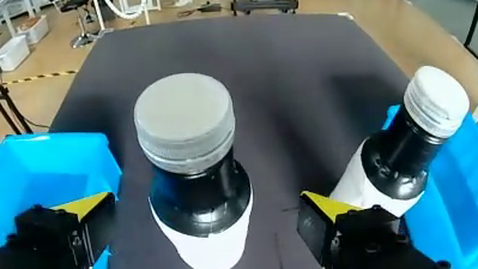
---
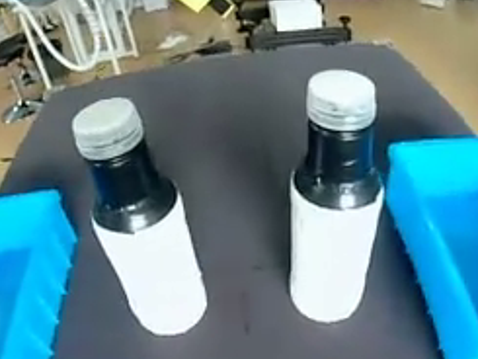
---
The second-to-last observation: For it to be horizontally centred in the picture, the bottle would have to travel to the left.
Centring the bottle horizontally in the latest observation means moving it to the right.
